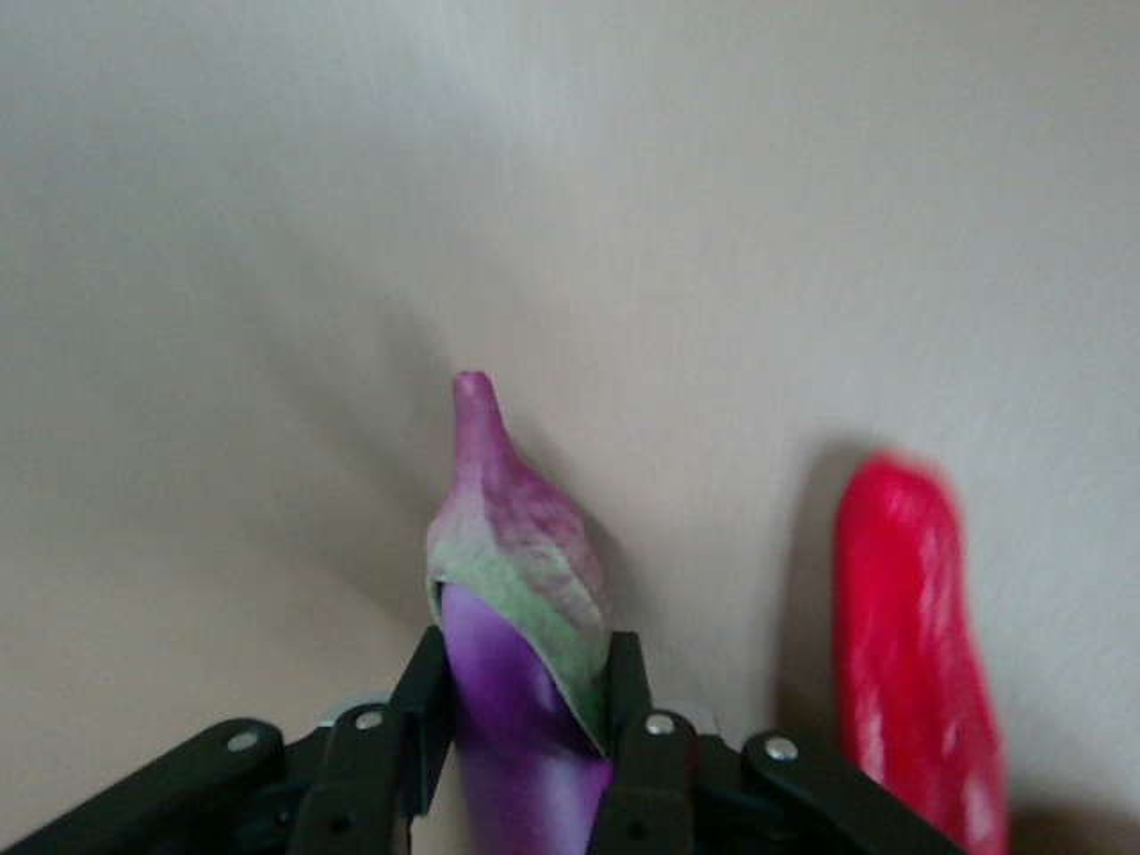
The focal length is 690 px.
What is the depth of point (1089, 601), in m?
0.17
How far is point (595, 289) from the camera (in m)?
0.16
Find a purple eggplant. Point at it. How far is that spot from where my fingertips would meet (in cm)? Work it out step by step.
Where the fingertips would meet: pixel (532, 696), depth ≈ 16.4 cm
Purple eggplant: pixel (517, 586), depth ≈ 12.3 cm
Forward = object depth - fingertip depth = 12.3 - 16.4 = -4.1 cm
Right of the fingertips ≈ 0.0 cm
Down from the fingertips ≈ -3.5 cm
Total distance = √(forward² + right² + down²) = √((-4.1)² + 0.0² + (-3.5)²) = 5.4 cm
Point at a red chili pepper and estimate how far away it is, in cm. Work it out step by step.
Location: (916, 713)
Edges: (836, 663), (975, 652)
Apparent size = √((975 - 836)² + (663 - 652)²) = 139 px
Real size ≈ 3.0 cm
Distance from the camera = focal length · real size / apparent size = 690 · 3.0 / 139 = 14.9 cm
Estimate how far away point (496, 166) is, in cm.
16.0
